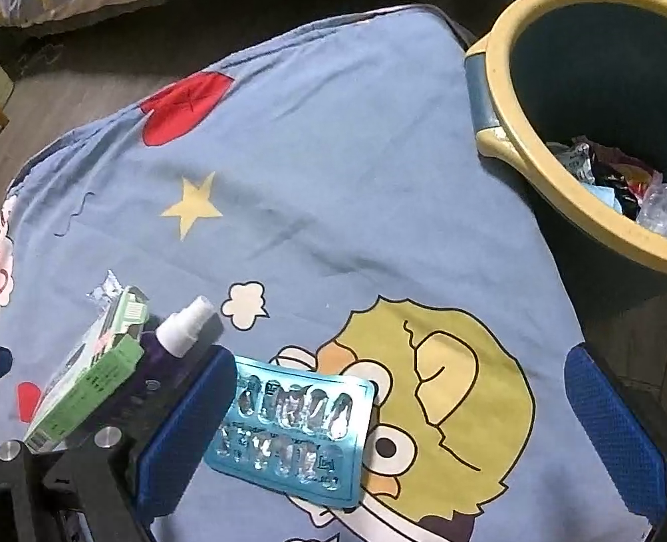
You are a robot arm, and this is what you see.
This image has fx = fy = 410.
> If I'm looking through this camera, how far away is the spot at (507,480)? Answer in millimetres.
170
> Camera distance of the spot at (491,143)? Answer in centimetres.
20.6
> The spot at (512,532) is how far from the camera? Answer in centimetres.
15.9
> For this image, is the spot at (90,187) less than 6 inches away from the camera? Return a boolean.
false
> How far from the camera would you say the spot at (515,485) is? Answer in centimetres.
16.7
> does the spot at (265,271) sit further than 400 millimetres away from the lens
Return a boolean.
false
